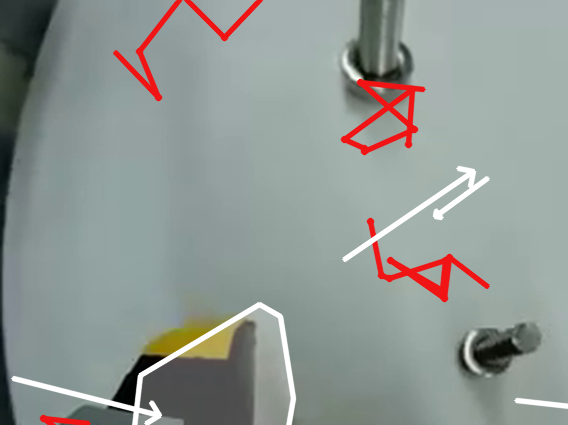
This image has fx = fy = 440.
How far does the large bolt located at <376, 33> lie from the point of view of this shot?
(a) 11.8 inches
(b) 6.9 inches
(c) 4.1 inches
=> (b)
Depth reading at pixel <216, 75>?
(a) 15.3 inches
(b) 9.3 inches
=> (b)
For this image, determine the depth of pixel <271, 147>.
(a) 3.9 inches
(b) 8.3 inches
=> (b)
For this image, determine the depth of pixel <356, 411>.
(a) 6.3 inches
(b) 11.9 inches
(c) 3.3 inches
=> (a)
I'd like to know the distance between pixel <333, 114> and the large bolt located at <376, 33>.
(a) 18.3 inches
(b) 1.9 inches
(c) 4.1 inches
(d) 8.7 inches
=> (b)
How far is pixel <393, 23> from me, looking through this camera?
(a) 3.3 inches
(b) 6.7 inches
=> (b)
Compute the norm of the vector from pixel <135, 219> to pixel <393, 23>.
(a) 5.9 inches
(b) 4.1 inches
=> (a)
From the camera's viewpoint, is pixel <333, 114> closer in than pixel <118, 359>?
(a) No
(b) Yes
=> (a)
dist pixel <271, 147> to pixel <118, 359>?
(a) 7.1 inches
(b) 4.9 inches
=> (b)
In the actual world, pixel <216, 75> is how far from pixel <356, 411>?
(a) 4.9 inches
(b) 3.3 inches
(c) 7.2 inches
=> (c)
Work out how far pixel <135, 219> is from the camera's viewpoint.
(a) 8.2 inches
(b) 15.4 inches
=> (a)
